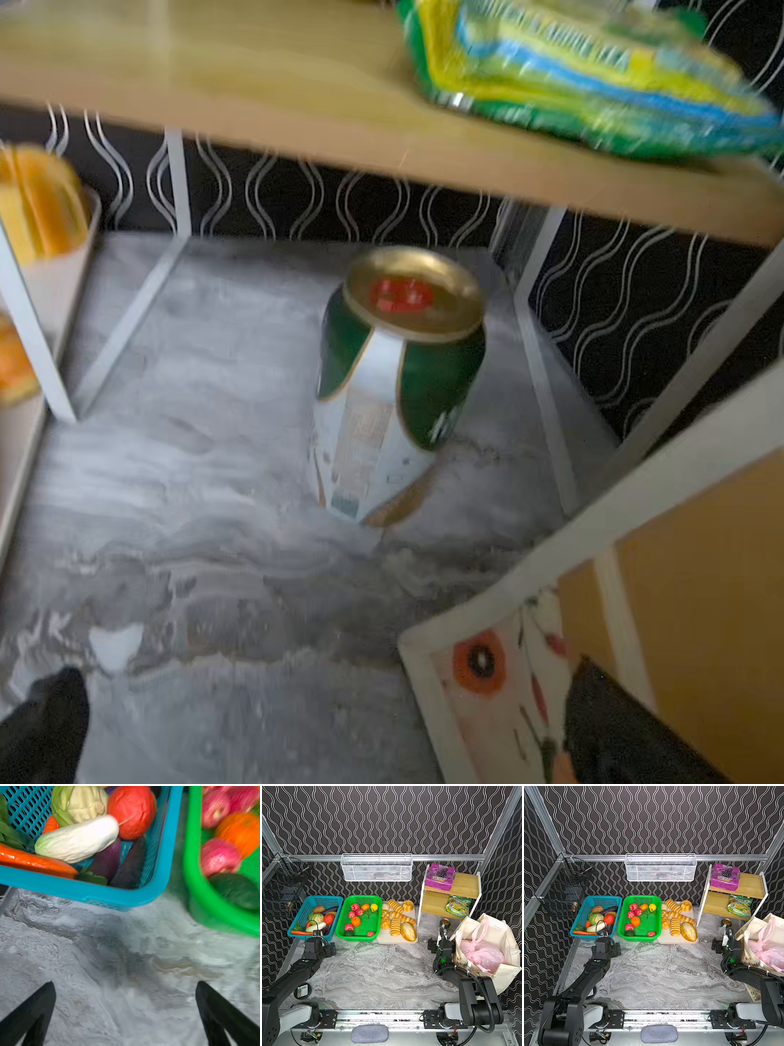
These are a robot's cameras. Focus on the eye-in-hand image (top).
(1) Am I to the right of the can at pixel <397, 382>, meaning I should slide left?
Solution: Nope.
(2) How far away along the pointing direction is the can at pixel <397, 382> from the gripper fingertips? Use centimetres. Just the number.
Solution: 9.8
